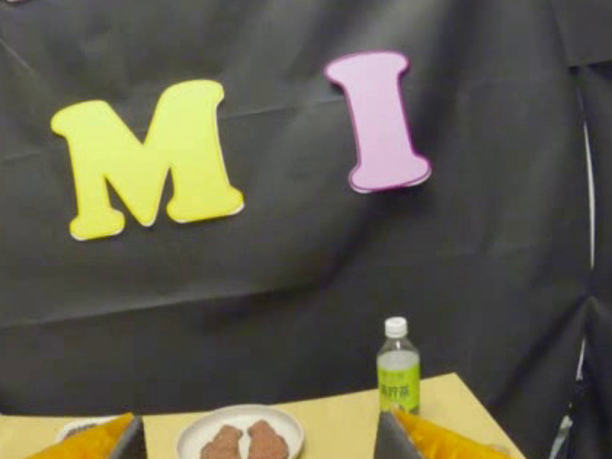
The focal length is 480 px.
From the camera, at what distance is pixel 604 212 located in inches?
34.71

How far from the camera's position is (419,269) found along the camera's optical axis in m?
0.931

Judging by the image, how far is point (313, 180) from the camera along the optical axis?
0.895 metres

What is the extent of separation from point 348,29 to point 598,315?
90.5 cm

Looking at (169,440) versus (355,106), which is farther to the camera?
(355,106)

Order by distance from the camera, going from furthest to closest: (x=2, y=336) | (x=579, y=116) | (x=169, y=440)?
(x=579, y=116) → (x=2, y=336) → (x=169, y=440)

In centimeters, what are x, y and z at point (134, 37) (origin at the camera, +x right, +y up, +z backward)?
(-33.2, 44.4, -81.6)

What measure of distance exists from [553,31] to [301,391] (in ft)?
3.592

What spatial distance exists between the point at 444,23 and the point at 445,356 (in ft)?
2.645

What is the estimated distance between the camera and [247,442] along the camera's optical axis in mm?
661

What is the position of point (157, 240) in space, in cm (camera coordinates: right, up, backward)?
(-29.0, -2.4, -88.1)

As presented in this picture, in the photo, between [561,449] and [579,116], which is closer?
[579,116]

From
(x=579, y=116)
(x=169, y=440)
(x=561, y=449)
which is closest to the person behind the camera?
(x=169, y=440)

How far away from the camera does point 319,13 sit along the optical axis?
34.03 inches

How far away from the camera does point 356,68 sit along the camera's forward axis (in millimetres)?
883

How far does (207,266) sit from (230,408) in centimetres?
31.8

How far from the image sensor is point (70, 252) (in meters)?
0.845

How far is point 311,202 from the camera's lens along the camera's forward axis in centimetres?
89.7

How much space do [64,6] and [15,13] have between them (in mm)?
115

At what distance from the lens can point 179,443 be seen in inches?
25.23

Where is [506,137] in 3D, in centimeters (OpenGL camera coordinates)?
(43.1, 22.1, -91.1)

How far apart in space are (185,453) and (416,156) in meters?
0.747
